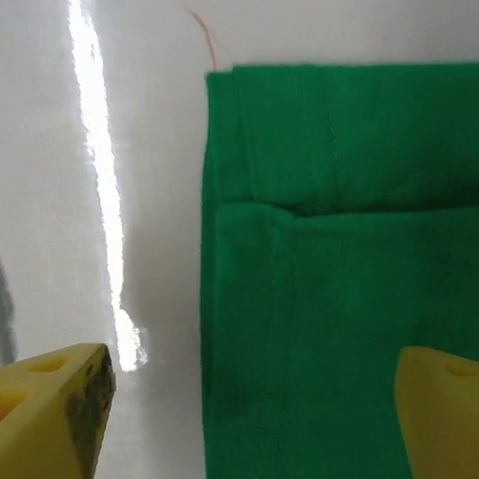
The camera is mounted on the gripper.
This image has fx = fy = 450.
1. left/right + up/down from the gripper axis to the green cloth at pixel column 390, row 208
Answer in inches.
Move the gripper 1.4in right and 0.8in up.
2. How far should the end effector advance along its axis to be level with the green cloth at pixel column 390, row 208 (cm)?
Still 3.3cm.
